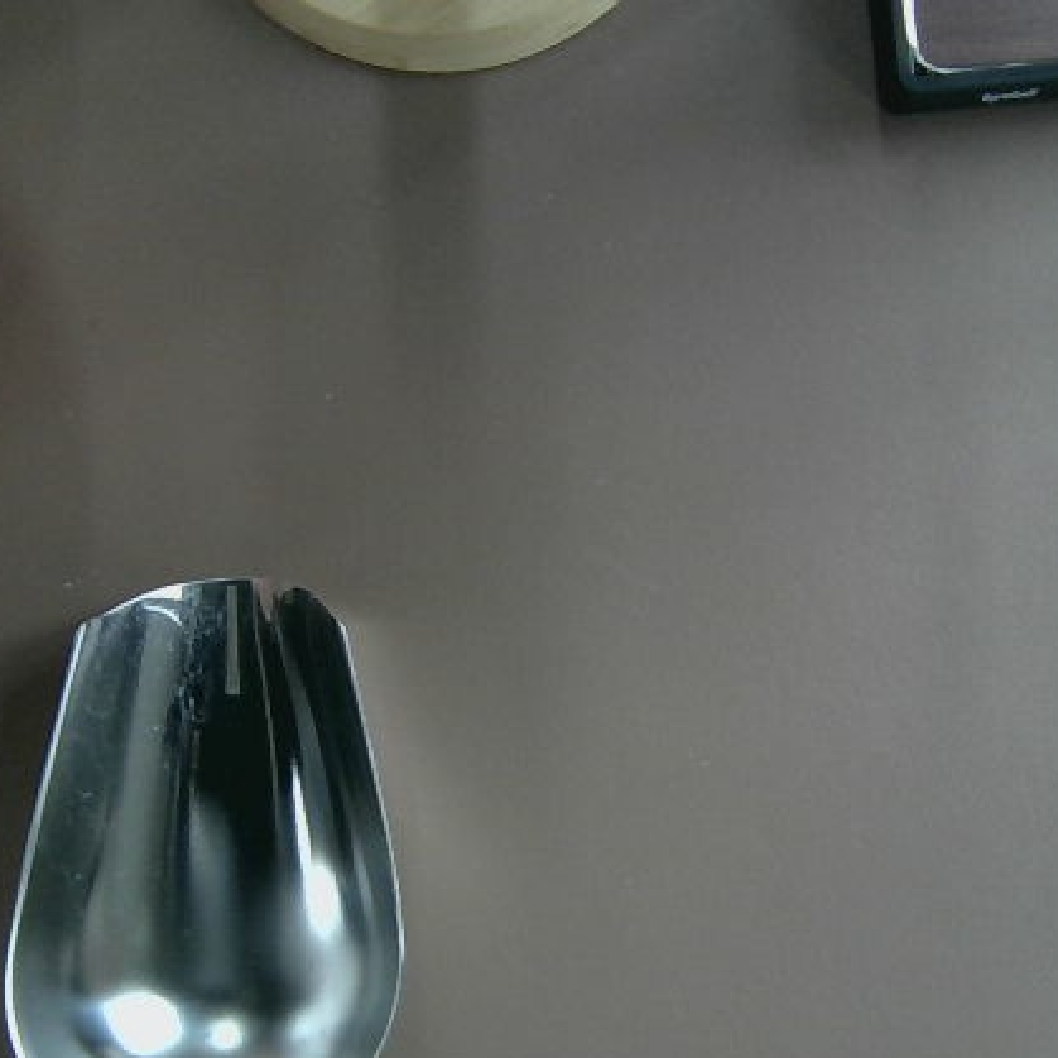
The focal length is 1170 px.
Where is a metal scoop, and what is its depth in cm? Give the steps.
Location: (208, 940)
Endpoints: (27, 860), (399, 929)
Size in the image = √((399 − 27)² + (929 − 860)²) = 378 px
Real size ≈ 9.6 cm
Distance = focal length × real size / size in the image = 1170 × 9.6 / 378 = 29.7 cm
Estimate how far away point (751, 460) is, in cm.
33.6
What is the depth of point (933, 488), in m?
0.34
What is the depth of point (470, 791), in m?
0.34
